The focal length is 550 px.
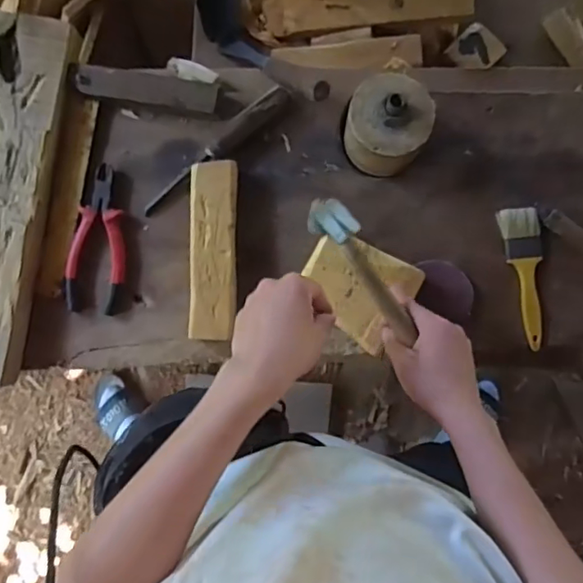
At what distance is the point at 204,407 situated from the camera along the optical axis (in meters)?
0.422

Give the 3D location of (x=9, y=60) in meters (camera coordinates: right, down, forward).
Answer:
(-0.352, -0.289, 0.705)

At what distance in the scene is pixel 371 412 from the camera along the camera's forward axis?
4.641 ft

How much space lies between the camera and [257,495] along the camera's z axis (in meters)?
0.415

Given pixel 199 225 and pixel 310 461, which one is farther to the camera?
pixel 199 225

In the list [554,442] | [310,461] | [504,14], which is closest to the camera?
[310,461]

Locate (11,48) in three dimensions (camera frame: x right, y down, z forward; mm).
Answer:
(-349, -304, 707)

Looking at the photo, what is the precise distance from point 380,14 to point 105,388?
1.086m

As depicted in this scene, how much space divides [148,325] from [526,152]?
53.6cm

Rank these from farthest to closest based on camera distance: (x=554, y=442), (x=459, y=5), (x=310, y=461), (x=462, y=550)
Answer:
(x=554, y=442) > (x=459, y=5) > (x=310, y=461) > (x=462, y=550)

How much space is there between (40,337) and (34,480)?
0.949 m

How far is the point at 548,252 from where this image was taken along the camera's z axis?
0.687 meters

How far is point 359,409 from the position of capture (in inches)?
55.75

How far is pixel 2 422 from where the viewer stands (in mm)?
1524

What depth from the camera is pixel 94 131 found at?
0.718m

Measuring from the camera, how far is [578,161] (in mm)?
706

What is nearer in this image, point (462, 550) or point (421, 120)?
point (462, 550)

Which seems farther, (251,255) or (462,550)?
(251,255)

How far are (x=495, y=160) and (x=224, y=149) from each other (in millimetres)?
350

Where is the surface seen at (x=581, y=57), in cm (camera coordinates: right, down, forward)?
(43.4, -34.9, 81.0)

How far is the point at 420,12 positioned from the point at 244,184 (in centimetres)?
35.6

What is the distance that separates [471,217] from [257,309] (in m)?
0.360

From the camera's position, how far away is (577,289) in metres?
0.674
